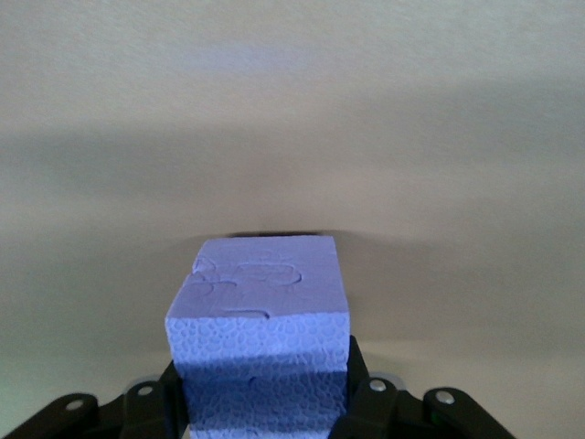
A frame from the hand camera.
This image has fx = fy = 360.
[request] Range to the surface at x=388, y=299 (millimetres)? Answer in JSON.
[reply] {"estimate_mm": 189}
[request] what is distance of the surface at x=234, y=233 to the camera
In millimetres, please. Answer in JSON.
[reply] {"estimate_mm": 175}
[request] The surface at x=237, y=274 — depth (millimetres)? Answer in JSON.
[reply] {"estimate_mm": 140}
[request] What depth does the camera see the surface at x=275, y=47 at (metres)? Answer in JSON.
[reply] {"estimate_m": 0.14}
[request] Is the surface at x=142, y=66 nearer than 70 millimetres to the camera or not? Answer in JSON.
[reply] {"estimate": false}
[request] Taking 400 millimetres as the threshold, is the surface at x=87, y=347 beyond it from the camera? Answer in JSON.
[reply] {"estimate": false}
